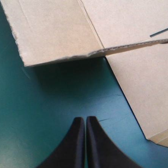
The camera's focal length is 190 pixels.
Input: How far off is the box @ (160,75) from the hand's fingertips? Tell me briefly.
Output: The distance separating the box @ (160,75) from the fingertips is 13.1 centimeters.
